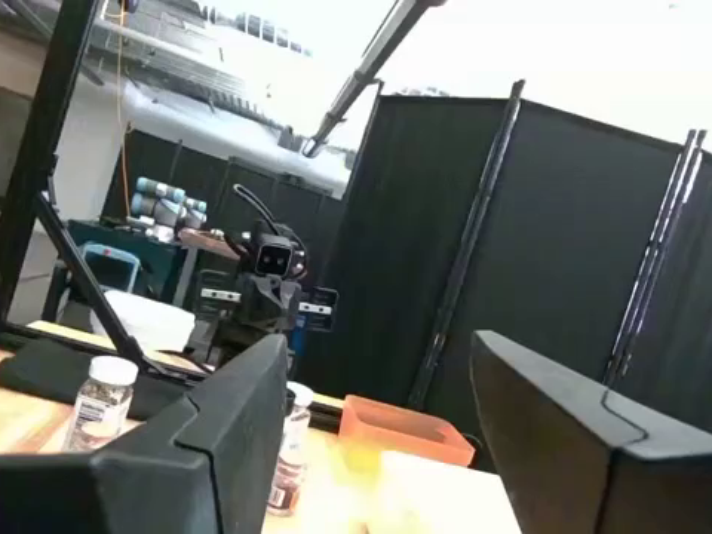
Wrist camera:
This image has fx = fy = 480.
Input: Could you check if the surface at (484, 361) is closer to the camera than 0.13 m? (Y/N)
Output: Y
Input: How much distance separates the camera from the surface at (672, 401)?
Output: 1.54 m
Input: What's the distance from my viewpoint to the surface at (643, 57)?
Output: 2.82 m
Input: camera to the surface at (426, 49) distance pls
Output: 3.43 m
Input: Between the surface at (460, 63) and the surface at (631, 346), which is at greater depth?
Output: the surface at (460, 63)
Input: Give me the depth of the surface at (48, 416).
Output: 0.53 m
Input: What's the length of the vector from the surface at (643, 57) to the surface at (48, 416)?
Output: 3.33 m
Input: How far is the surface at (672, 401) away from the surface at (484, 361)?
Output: 1.78 m
